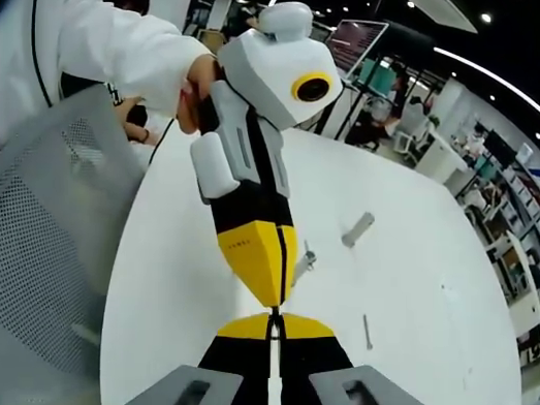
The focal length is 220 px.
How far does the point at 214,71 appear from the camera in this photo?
12.8cm

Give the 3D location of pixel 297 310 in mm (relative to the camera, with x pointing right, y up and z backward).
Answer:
(34, -127, -236)

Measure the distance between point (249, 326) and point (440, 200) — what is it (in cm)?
89.6

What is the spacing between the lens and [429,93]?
3.714 meters

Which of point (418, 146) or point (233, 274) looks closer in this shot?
point (233, 274)

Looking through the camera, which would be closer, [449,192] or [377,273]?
[377,273]

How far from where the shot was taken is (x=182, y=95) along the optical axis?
5.80 inches

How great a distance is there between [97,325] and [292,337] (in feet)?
0.859

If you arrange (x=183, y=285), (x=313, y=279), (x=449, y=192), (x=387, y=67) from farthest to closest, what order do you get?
(x=387, y=67) → (x=449, y=192) → (x=313, y=279) → (x=183, y=285)

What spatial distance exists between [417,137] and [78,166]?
366.3 centimetres

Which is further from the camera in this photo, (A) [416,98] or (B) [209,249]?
(A) [416,98]

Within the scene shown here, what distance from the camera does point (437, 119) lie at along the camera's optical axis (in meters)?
3.086

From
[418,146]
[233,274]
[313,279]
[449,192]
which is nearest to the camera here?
[233,274]

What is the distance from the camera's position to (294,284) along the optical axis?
0.258m

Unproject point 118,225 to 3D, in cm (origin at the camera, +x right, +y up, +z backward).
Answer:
(-21.3, -2.9, -25.5)

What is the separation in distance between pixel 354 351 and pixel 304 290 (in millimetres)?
107

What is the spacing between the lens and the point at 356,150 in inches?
25.38

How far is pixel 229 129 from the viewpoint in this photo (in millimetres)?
109

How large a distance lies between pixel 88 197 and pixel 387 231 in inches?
20.07

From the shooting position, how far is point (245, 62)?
10.7 centimetres

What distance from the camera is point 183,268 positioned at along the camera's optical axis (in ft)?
0.759

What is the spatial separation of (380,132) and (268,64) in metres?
2.418

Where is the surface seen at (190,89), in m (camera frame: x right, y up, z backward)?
(-0.059, 0.087, -0.144)
